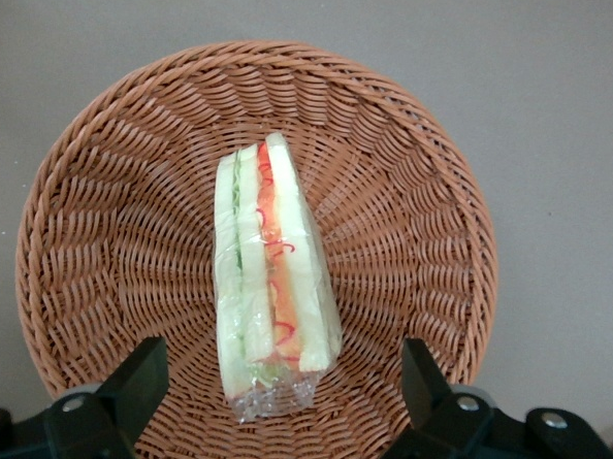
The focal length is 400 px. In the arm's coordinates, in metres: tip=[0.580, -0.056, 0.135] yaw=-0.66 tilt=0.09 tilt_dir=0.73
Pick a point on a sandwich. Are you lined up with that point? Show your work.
Sandwich: pixel (273, 285)
Where the gripper would land: (289, 336)
Gap right in the picture: about -0.008 m
Gap up in the picture: about 0.018 m
Picture right, in the arm's axes = (cos(yaw), sin(yaw)) = (cos(-0.66), sin(-0.66)) = (0.790, -0.613)
Picture up, in the arm's axes = (-sin(yaw), cos(yaw)) = (0.613, 0.790)
Move = gap right * picture right + gap up * picture up = -0.008 * (0.790, -0.613) + 0.018 * (0.613, 0.790) = (0.005, 0.019) m
Target = tip + move = (0.580, -0.056) + (0.005, 0.019) = (0.585, -0.037) m
Length of the move = sqrt(0.005^2 + 0.019^2) = 0.01965 m
Lined up (within 0.02 m)? 0.01965 < 0.02, so yes
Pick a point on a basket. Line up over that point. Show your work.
Basket: pixel (88, 222)
Where the gripper would land: (289, 336)
Gap right in the picture: about -0.138 m
Gap up in the picture: about 0.042 m
Picture right, in the arm's axes = (cos(yaw), sin(yaw)) = (cos(-0.66), sin(-0.66)) = (0.790, -0.613)
Picture up, in the arm's axes = (-sin(yaw), cos(yaw)) = (0.613, 0.790)
Move = gap right * picture right + gap up * picture up = -0.138 * (0.790, -0.613) + 0.042 * (0.613, 0.790) = (-0.083, 0.118) m
Target = tip + move = (0.580, -0.056) + (-0.083, 0.118) = (0.497, 0.062) m
Length of the move = sqrt((-0.083)^2 + 0.118^2) = 0.144 m
Lined up before moving (within 0.02 m)? 0.144 >= 0.02, so no
